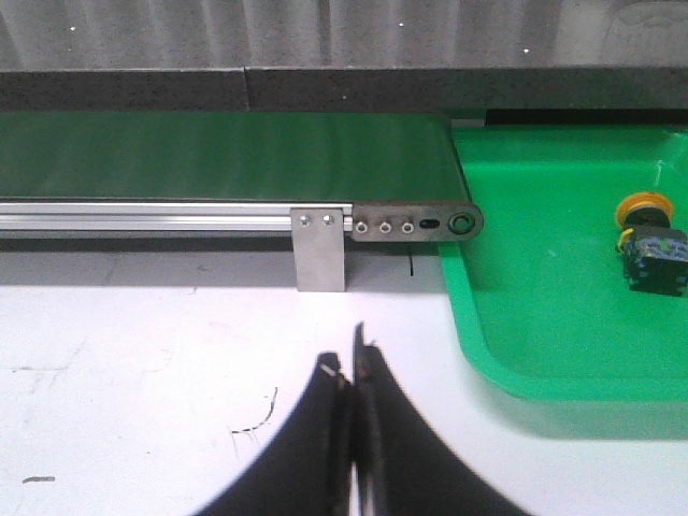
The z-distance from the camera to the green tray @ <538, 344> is 0.322 metres.
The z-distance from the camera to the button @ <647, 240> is 0.352 metres.
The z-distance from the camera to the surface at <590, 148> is 0.506 metres.
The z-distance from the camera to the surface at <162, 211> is 0.335 metres.
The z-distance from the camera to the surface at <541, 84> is 0.471 metres.
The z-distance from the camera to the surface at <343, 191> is 0.339 metres.
